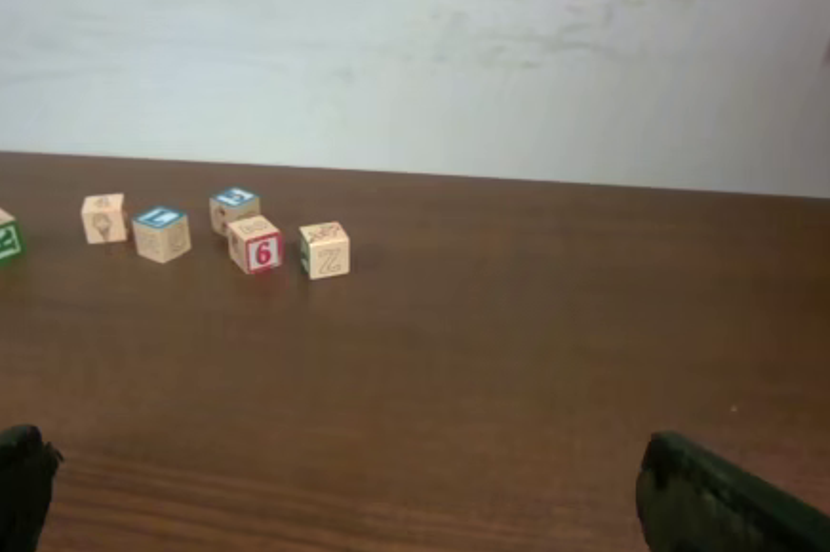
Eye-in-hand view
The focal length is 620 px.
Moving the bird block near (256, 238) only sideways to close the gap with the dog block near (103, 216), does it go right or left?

left

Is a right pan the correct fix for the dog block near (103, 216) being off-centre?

no

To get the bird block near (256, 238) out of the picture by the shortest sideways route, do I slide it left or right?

left

